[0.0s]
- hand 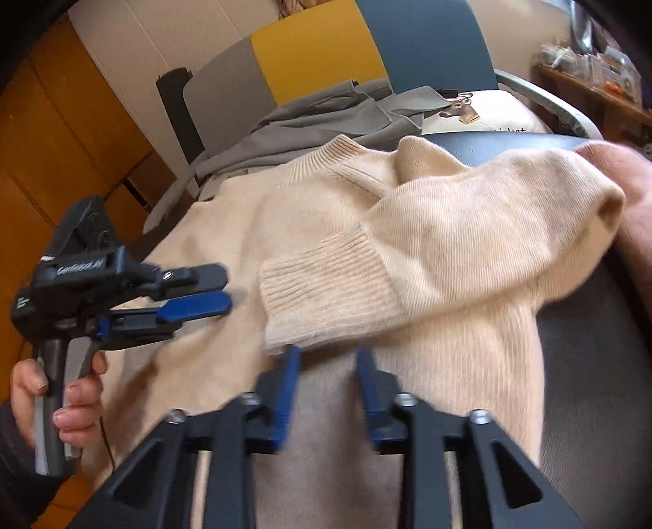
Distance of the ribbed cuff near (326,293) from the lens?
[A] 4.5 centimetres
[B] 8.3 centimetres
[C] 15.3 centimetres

C

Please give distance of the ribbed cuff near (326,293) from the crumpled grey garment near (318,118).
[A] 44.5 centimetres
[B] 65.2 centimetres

B

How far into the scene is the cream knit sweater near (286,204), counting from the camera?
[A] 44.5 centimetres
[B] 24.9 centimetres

B

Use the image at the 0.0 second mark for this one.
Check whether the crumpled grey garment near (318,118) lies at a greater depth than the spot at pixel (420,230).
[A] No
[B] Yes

B

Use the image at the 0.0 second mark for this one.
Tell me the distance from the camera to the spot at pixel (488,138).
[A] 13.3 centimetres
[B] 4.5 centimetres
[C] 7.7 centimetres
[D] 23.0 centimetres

D

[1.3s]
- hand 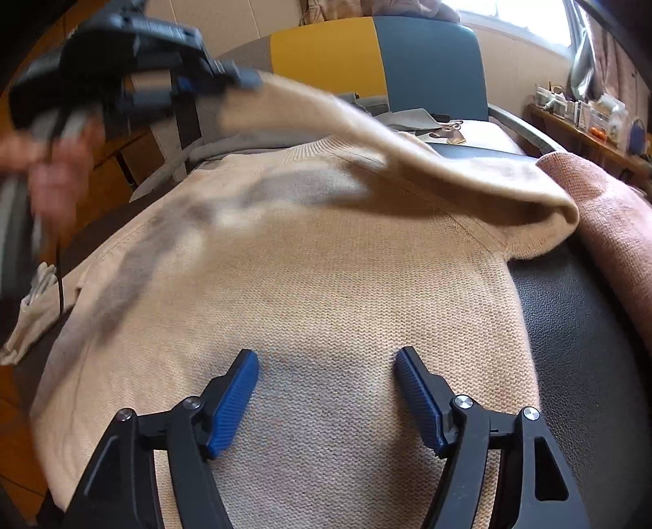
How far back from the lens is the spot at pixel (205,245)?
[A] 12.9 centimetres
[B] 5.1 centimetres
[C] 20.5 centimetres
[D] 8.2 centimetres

C

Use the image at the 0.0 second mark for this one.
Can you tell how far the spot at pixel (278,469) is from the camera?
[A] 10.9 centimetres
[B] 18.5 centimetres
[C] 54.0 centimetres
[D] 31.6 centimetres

A

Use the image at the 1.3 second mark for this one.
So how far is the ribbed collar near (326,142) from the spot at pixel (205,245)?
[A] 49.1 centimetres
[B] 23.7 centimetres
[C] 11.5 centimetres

B

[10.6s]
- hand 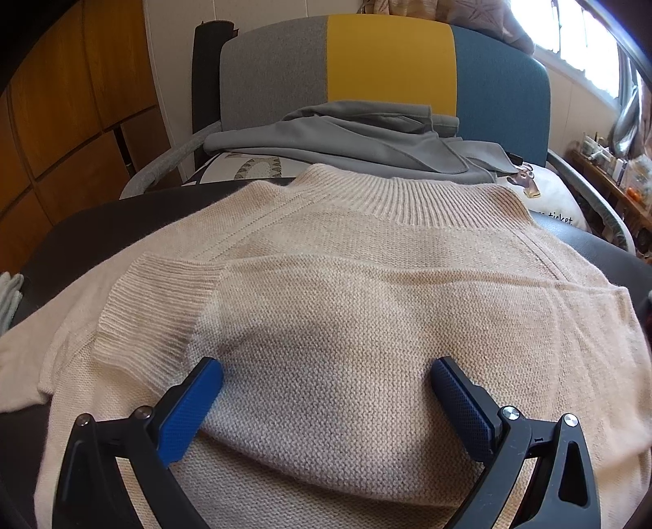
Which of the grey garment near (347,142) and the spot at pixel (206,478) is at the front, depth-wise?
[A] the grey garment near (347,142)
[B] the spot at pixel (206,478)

B

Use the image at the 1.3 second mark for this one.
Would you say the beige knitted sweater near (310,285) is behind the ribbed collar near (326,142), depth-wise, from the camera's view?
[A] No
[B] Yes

A

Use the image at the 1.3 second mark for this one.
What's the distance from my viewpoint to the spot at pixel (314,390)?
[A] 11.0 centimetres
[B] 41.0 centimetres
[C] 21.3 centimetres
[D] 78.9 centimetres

A

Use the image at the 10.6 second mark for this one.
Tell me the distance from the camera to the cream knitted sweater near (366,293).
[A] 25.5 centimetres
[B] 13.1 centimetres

B

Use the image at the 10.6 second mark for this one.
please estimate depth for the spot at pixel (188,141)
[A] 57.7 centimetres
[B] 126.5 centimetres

A

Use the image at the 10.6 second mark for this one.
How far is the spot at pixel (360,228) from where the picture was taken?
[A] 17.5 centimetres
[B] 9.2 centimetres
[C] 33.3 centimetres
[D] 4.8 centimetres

A

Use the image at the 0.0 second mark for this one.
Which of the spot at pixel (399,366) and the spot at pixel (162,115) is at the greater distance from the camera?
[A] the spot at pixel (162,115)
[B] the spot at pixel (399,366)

A

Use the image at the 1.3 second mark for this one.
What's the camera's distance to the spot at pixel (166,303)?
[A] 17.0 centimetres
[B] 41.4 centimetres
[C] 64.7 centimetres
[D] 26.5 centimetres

A

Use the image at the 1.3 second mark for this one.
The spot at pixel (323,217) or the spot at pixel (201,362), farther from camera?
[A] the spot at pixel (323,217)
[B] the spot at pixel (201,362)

A

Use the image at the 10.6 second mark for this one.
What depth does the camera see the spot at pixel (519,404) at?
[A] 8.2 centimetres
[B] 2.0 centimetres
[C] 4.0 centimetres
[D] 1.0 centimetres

A

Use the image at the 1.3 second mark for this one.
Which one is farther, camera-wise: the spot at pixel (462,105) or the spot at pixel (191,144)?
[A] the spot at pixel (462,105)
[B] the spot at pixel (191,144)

B

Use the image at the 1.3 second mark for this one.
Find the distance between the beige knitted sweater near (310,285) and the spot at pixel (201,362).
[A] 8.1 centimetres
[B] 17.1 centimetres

A

